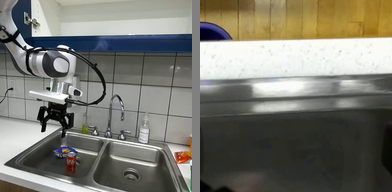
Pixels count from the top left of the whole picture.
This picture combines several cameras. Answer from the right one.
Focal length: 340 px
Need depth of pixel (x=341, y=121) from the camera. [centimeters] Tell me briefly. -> Looking through the camera, pixel (x=341, y=121) is about 53.3 centimeters away.
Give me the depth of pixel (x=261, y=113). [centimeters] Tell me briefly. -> Pixel (x=261, y=113) lies at roughly 36.5 centimeters from the camera.
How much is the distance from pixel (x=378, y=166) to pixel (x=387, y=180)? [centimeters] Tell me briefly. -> The vector from pixel (x=378, y=166) to pixel (x=387, y=180) has a length of 2.4 centimeters.
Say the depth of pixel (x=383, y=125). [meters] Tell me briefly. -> The depth of pixel (x=383, y=125) is 0.500 meters.
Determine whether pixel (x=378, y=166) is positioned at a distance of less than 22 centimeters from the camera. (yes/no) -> No.
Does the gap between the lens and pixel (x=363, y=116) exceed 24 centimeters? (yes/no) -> Yes.
